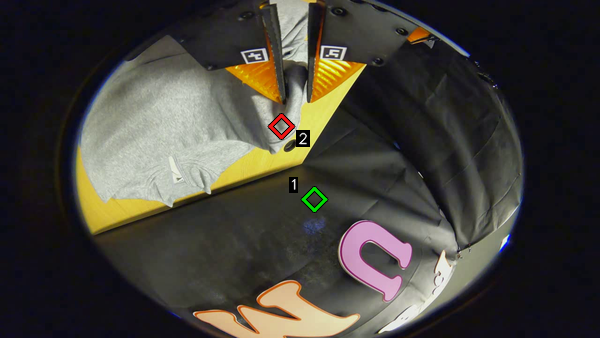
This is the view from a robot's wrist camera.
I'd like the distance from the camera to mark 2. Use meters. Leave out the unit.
0.142
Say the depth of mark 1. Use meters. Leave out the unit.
0.436
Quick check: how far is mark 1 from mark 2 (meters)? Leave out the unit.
0.340
